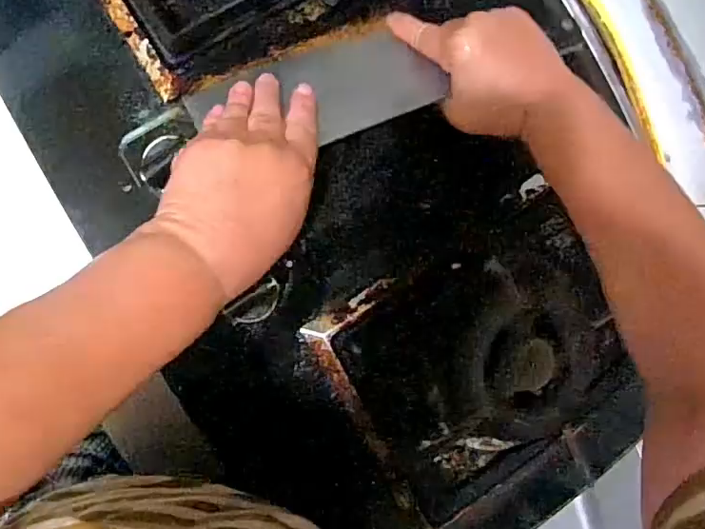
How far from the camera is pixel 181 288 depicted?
28.3 centimetres

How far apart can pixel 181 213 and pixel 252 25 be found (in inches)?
7.04

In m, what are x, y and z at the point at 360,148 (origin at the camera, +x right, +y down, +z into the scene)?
(0.007, -0.085, 0.435)

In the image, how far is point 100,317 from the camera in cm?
25.5

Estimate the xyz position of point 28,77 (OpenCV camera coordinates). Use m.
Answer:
(-0.229, -0.139, 0.364)

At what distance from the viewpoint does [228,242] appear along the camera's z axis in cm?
30.2

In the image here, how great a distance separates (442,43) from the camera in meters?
0.377

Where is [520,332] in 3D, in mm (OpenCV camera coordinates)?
(132, 51, 441)

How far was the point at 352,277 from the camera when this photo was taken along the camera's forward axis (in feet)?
1.388

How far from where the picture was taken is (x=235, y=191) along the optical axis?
0.301 m

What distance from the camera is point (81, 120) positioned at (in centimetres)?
37.4

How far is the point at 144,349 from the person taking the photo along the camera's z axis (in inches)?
10.52

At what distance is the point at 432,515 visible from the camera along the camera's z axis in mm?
451
